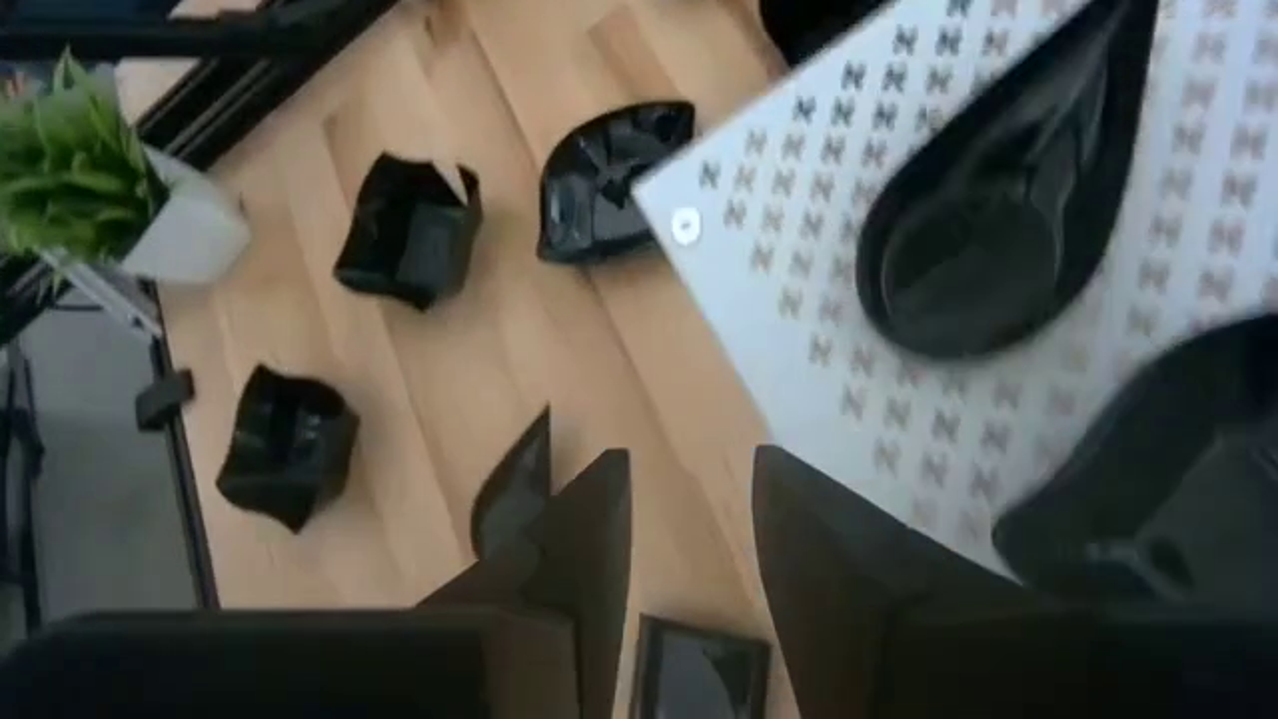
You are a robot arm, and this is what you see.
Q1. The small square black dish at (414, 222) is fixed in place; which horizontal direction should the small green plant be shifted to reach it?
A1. Right

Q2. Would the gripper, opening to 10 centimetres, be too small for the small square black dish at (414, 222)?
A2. Nope

